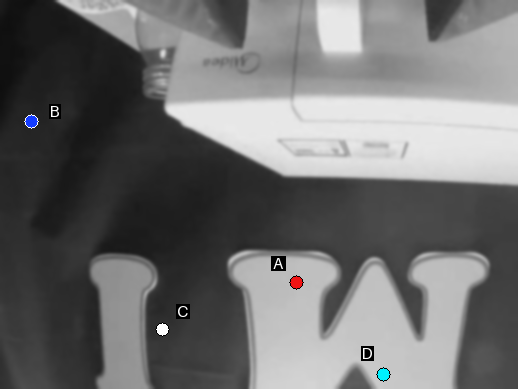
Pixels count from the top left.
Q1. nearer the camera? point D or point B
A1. point D

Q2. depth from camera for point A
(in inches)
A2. 20.0 inches

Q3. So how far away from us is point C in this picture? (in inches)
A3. 22.0 inches

